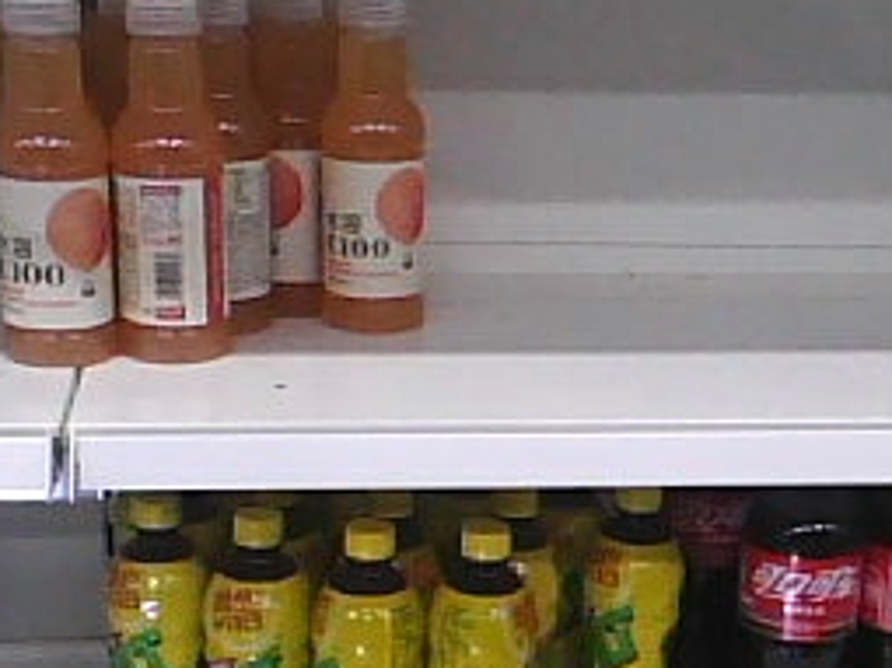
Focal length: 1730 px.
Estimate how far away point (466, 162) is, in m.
1.190
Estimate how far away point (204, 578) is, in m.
1.048
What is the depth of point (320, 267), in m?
1.081
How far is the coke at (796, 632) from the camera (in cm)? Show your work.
True size ≈ 6.8 cm
Edges: (744, 628), (849, 637)
Size in pixels = sqrt((849 - 744)^2 + (637 - 628)^2) = 105 px
Distance = focal length * true size / size in pixels = 1730 * 6.8 / 105 = 112.0 cm
